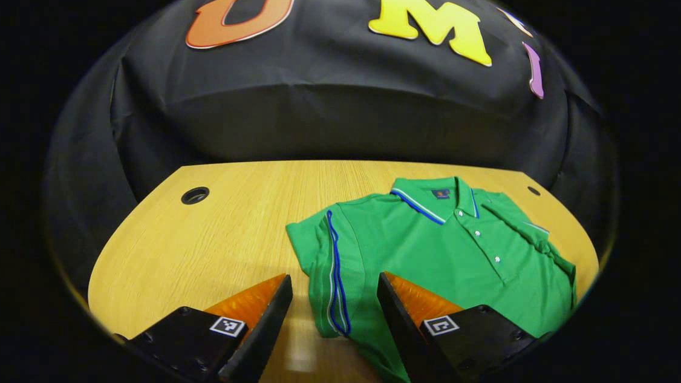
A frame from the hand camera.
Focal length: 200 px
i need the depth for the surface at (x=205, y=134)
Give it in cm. About 32.0 cm
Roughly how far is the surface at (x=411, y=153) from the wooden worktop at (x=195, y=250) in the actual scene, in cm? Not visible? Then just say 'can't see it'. About 43.9 cm
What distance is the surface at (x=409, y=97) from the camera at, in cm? About 32.6 cm
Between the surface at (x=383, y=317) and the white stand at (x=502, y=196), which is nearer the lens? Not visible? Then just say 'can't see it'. can't see it
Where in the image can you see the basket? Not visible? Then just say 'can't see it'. can't see it
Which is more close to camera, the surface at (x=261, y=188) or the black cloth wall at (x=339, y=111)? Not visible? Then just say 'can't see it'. The surface at (x=261, y=188)
